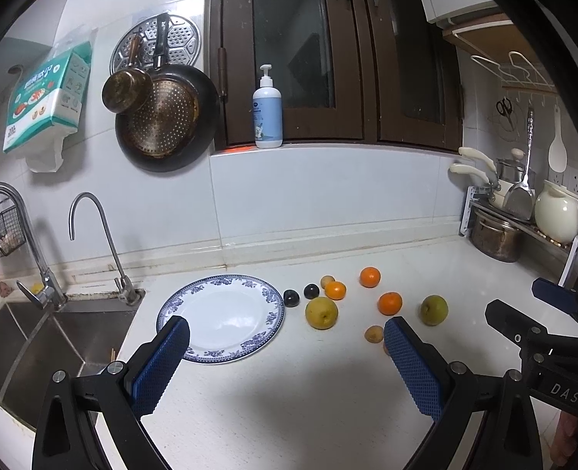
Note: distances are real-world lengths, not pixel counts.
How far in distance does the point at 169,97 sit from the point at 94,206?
0.314 m

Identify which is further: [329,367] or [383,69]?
[383,69]

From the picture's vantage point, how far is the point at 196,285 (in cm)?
43.9

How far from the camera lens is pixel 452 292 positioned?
38.7 cm

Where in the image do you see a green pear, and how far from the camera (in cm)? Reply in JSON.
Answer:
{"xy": [435, 310], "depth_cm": 30.3}

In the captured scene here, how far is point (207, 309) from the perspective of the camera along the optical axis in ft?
1.265

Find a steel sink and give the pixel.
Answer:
(32,347)

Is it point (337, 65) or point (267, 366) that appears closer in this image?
point (267, 366)

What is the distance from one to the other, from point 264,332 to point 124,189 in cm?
42.6

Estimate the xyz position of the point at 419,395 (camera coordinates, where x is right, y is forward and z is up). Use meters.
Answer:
(0.049, 0.062, -0.058)

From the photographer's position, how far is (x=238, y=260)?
20.90 inches

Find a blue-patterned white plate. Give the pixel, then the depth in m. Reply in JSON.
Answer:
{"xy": [220, 318], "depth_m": 0.364}

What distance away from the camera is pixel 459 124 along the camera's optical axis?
0.574 metres

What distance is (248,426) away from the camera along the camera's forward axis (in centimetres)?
19.5

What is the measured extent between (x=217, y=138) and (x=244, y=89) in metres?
0.133

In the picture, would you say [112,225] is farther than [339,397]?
Yes

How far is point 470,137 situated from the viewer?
22.01 inches

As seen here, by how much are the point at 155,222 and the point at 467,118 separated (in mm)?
961

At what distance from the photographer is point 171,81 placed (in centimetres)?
33.0

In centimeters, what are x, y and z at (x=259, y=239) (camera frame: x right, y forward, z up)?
(-6.7, 53.7, -0.9)

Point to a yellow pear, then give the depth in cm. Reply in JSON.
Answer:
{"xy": [321, 313], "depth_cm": 32.4}
